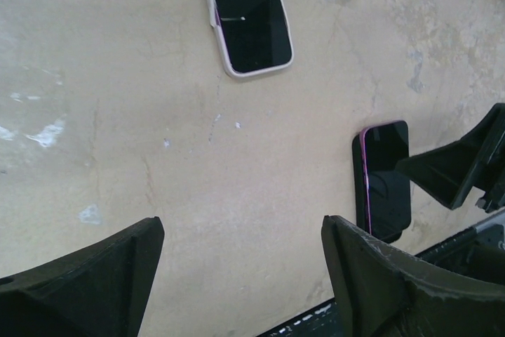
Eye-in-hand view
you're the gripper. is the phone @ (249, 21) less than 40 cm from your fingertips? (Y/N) Y.
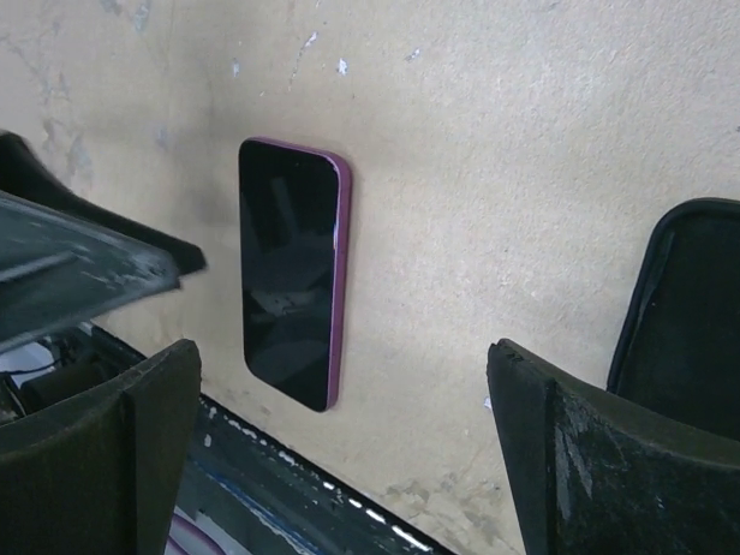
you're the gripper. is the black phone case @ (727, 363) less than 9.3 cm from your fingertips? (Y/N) N.
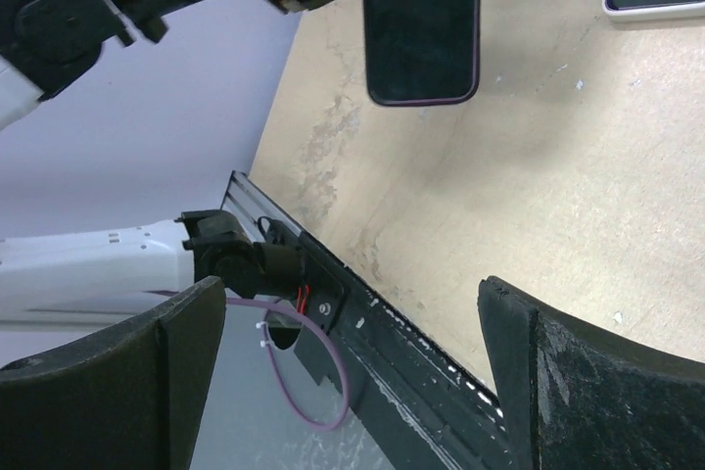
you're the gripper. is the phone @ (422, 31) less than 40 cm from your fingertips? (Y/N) Y.
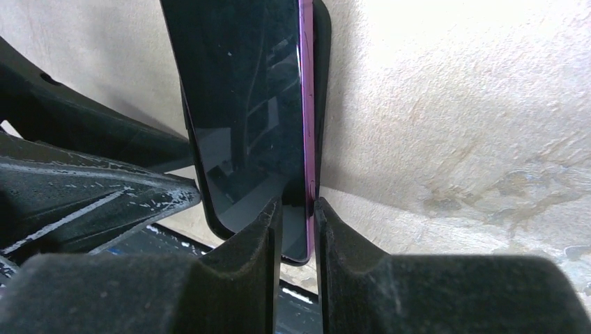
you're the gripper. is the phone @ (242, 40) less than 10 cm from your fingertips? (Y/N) Y.
